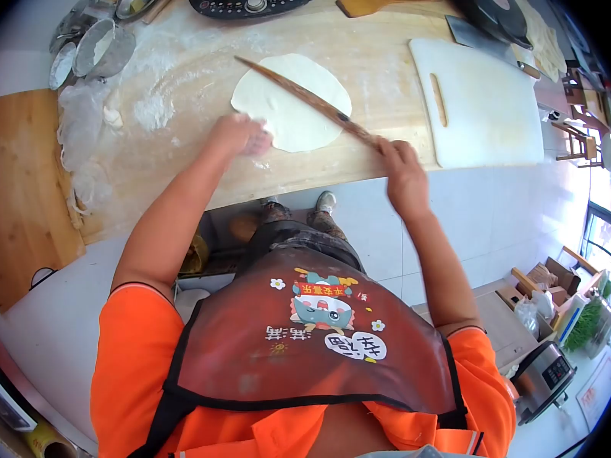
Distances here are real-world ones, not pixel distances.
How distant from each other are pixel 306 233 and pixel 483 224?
139.5cm

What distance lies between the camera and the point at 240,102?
1.287ft

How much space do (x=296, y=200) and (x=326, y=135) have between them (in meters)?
0.79

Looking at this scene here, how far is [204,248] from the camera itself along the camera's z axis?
3.688ft

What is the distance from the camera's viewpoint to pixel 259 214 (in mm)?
1115

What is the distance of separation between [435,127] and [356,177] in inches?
8.24

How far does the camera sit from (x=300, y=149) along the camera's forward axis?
42.2 centimetres

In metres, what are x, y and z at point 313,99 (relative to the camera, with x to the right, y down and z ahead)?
(0.018, -0.233, 0.374)

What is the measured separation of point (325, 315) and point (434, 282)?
0.22 m

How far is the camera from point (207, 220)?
4.198 feet

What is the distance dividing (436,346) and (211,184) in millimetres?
370

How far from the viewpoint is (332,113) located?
38.6 centimetres

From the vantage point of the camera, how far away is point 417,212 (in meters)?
0.36

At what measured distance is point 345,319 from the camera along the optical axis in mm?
254

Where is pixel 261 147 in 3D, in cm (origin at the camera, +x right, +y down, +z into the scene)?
(-7.9, -15.2, 41.0)

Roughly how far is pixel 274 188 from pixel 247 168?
0.215 ft

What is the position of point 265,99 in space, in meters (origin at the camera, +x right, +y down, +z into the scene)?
(-0.071, -0.247, 0.392)

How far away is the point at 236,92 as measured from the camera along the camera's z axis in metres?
0.39
